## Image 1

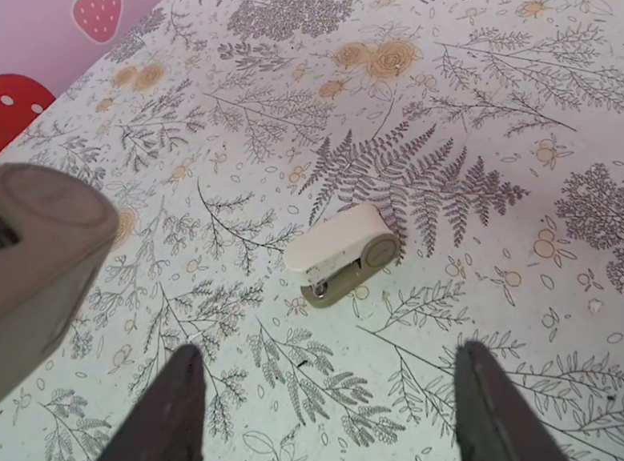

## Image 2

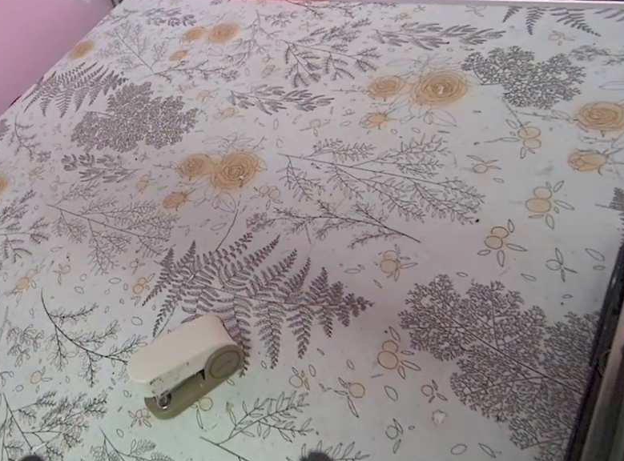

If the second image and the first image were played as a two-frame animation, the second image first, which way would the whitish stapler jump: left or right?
right
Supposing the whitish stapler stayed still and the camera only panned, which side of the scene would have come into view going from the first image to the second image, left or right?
right
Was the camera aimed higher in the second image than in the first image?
yes
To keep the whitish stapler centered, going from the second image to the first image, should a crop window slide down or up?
up
